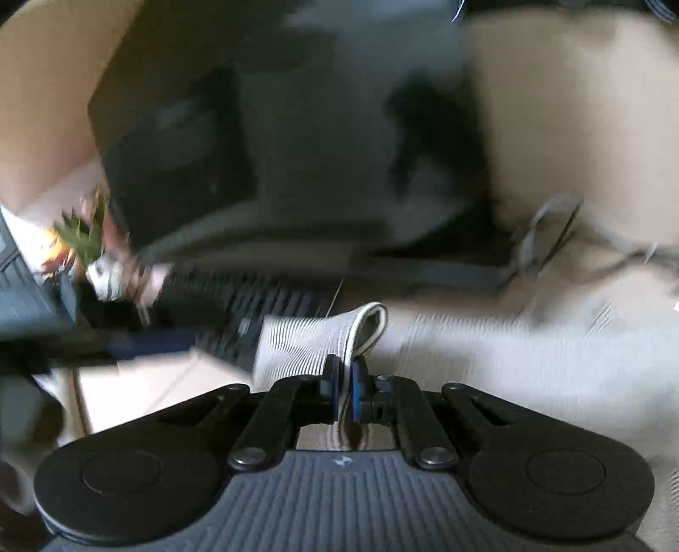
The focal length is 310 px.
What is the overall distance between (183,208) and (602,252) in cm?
52.9

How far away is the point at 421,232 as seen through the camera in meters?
0.20

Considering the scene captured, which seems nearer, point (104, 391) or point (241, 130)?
point (241, 130)

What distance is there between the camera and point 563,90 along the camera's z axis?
0.744 feet

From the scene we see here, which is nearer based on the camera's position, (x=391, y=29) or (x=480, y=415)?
(x=480, y=415)

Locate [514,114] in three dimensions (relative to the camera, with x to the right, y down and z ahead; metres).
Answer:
(0.187, -0.189, 0.278)

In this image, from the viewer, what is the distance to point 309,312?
0.32 meters

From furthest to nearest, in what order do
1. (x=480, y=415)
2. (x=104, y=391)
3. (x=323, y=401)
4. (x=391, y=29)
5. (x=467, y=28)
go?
(x=104, y=391) → (x=391, y=29) → (x=467, y=28) → (x=323, y=401) → (x=480, y=415)

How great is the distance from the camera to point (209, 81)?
9.12 inches

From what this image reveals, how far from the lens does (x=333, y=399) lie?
96 mm

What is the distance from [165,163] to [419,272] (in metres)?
0.35

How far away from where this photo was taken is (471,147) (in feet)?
0.49

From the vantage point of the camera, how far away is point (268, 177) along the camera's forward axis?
25.8 cm

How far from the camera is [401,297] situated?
36.7cm

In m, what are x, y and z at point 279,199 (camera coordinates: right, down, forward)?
(-0.055, -0.074, 0.264)

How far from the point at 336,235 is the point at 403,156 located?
0.09 metres

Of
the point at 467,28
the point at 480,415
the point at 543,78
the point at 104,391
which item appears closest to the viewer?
the point at 480,415

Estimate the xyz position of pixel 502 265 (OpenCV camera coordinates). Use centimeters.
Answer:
(9.5, -1.2, 17.5)

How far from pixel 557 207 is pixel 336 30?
9.97 inches

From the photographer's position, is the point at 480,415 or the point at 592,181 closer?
the point at 480,415

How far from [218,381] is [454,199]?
323 mm

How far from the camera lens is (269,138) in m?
0.23

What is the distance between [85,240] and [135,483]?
1191 millimetres
